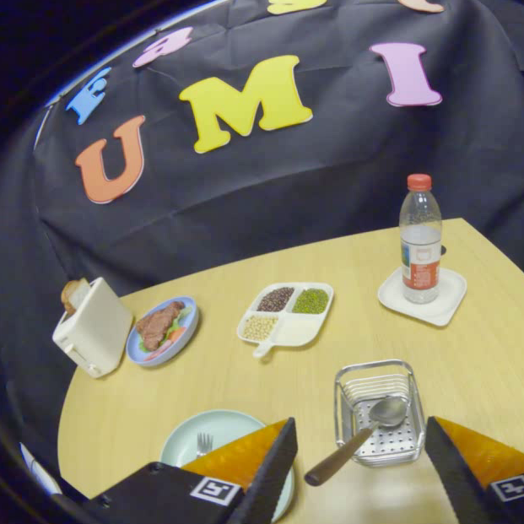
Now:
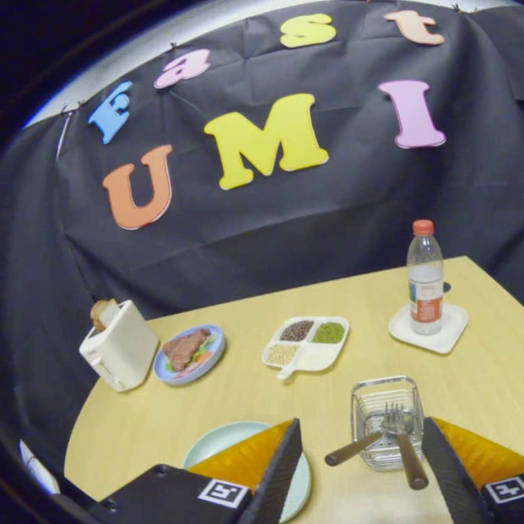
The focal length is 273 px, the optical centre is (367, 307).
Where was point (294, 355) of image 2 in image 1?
[273, 328]
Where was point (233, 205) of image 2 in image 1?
[209, 168]
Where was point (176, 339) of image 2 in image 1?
[149, 315]
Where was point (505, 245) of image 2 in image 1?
[502, 210]
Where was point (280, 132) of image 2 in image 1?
[260, 92]
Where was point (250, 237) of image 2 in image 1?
[227, 200]
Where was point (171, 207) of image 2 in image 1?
[144, 177]
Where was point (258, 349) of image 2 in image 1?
[234, 322]
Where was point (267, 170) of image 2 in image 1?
[245, 131]
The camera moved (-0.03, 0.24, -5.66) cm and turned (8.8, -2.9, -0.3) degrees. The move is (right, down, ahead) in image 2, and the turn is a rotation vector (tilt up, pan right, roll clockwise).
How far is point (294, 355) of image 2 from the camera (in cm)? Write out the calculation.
In image 1: (273, 328)
Lens distortion: too large to triangulate
Depth ≈ 48.0 cm
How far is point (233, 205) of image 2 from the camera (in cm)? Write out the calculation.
In image 1: (209, 168)
Lens distortion: too large to triangulate
Depth ≈ 71.4 cm
